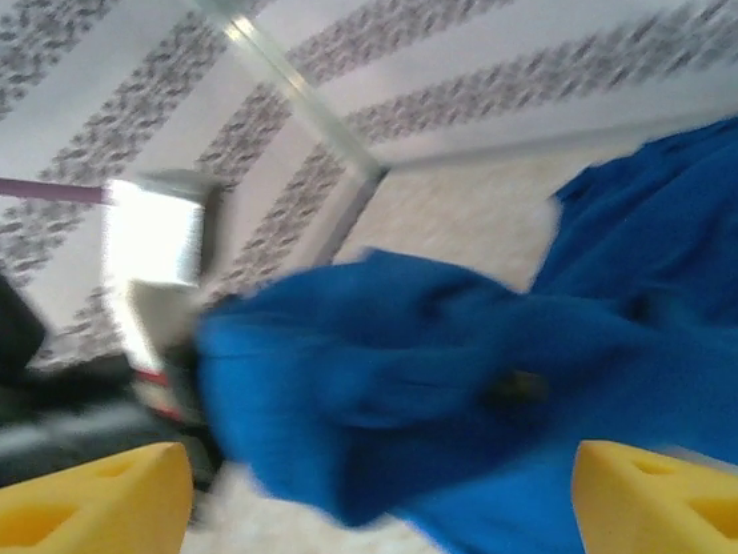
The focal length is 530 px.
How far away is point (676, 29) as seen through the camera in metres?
0.463

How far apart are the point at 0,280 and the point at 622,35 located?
21.18 inches

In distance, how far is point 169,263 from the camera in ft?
0.647

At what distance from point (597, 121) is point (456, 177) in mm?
197

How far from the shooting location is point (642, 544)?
71 millimetres

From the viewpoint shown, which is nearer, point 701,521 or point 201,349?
point 701,521

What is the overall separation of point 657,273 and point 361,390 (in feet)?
1.158

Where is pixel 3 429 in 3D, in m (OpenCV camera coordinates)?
(-0.151, 0.063, 0.217)

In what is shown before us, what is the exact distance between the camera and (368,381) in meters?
0.148

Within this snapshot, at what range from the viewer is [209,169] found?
774 millimetres

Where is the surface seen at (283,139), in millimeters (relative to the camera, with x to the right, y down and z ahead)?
(-137, -221, 840)

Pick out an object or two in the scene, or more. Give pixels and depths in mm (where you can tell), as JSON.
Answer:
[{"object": "table", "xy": [458, 219], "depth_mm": 662}, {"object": "shirt", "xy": [485, 384]}, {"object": "patterned wall", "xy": [485, 52], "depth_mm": 599}]

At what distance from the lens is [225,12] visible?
75.0 cm

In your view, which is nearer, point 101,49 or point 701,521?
point 701,521

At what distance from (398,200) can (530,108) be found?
23.9 centimetres

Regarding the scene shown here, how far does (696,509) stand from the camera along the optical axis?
69 millimetres

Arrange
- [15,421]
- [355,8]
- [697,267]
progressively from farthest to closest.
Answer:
[355,8] → [697,267] → [15,421]

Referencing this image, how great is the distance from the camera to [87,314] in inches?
27.16
